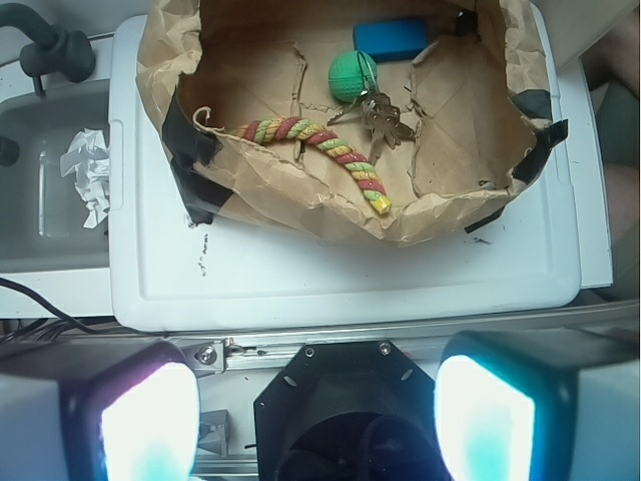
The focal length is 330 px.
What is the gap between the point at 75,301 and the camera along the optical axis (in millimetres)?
296

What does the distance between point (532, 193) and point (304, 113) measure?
21.2 centimetres

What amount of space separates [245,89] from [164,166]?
0.324 feet

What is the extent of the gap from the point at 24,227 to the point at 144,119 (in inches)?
6.74

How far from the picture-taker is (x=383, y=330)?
0.275 m

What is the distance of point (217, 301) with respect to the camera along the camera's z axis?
279 mm

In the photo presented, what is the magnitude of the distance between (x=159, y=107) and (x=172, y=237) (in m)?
0.135

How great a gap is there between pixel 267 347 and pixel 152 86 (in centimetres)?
20.7

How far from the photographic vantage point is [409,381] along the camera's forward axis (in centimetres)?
23.5

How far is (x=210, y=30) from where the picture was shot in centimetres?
26.9

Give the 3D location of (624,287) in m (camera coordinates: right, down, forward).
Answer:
(0.293, 0.038, 0.273)

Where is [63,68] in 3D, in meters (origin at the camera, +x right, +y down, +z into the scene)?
(-0.229, -0.168, 0.290)

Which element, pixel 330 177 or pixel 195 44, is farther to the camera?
pixel 330 177

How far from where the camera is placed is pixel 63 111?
31.2 centimetres

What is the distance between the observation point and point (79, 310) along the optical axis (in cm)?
29.4

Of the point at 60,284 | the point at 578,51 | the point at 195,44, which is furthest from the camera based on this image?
the point at 60,284

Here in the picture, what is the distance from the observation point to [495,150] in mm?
272

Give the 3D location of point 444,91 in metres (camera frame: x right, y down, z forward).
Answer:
(0.123, -0.136, 0.284)

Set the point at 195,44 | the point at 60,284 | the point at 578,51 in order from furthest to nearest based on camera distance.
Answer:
the point at 60,284 > the point at 578,51 > the point at 195,44

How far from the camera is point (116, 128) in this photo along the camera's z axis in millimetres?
289

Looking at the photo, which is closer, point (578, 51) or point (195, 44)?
point (195, 44)
